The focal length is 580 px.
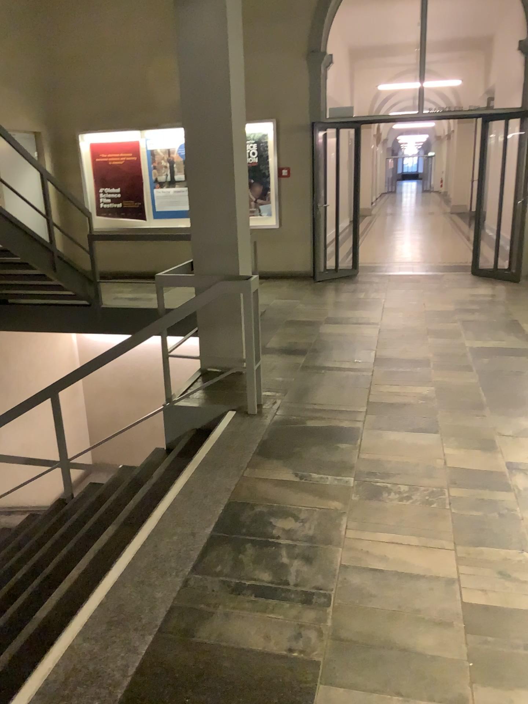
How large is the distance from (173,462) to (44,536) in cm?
91

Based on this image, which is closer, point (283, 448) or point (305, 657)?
point (305, 657)

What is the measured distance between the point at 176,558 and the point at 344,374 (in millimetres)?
2417

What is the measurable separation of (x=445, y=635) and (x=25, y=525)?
3213mm

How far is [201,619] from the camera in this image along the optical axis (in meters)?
2.08

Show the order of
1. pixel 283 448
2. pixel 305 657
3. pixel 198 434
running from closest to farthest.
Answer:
pixel 305 657, pixel 283 448, pixel 198 434

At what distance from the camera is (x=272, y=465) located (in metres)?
3.19

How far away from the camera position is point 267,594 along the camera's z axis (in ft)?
7.20

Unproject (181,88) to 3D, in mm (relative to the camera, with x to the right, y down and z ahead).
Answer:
(-580, -1828, 4168)

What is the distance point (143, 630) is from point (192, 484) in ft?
3.32

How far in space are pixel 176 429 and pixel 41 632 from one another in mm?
1858

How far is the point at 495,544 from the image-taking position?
2.43 meters

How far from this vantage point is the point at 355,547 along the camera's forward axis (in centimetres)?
245

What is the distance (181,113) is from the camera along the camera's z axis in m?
4.26

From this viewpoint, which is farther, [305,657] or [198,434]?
[198,434]

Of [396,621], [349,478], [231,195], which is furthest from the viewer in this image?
[231,195]

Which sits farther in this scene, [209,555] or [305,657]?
[209,555]

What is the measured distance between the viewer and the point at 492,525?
101 inches

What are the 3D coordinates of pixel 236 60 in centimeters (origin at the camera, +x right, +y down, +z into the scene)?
(-19, -204, 420)

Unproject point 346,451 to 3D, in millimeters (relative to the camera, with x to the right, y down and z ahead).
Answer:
(474, 605, 3312)

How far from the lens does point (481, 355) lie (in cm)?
479

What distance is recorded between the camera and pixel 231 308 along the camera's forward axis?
4.50 meters

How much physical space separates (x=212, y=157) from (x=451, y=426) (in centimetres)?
251
